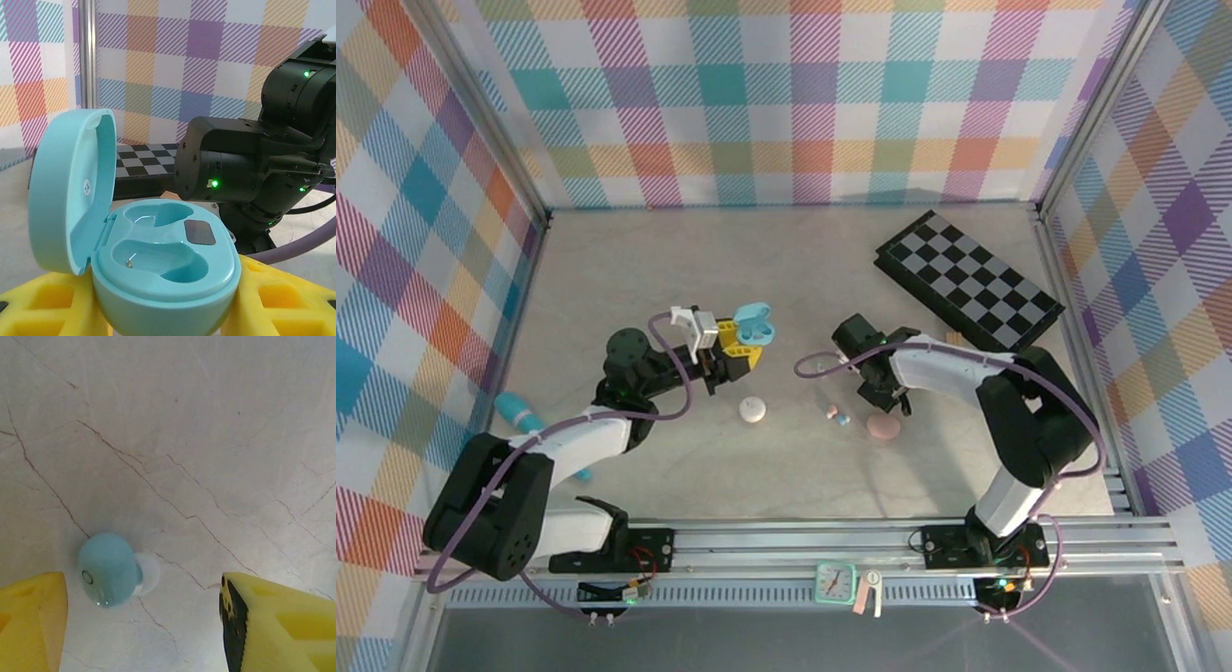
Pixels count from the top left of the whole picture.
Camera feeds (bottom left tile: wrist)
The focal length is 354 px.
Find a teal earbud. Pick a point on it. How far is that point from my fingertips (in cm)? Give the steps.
Where the fingertips would meet: at (143, 590), depth ≈ 9.3 cm
Teal earbud: at (108, 569), depth ≈ 9.1 cm
Ahead = object depth − fingertip depth = 9.1 − 9.3 = -0.2 cm
Right of the fingertips ≈ -0.9 cm
Down from the fingertips ≈ -0.6 cm
Total distance = √(ahead² + right² + down²) = √((-0.2)² + (-0.9)² + (-0.6)²) = 1.1 cm
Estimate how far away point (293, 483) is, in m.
0.129
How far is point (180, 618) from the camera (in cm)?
13.0
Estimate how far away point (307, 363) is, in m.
0.110
